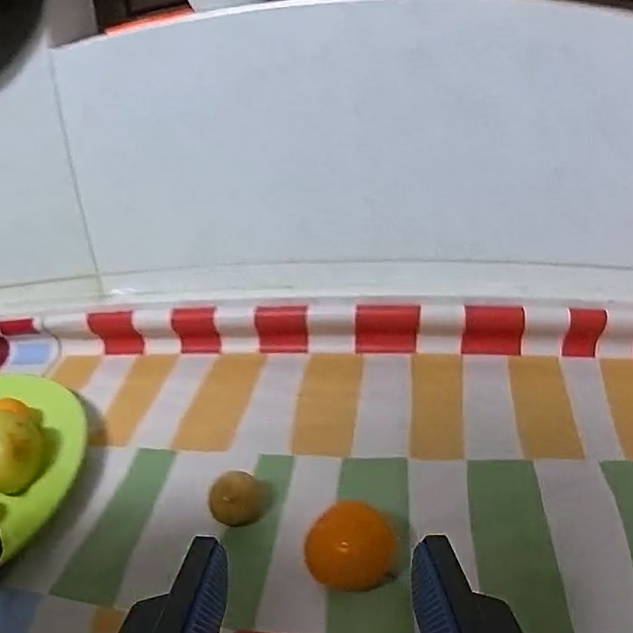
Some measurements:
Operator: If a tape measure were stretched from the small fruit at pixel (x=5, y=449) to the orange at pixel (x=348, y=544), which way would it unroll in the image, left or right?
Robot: right
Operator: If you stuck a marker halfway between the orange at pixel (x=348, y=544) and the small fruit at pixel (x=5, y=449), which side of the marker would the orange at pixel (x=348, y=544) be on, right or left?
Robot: right
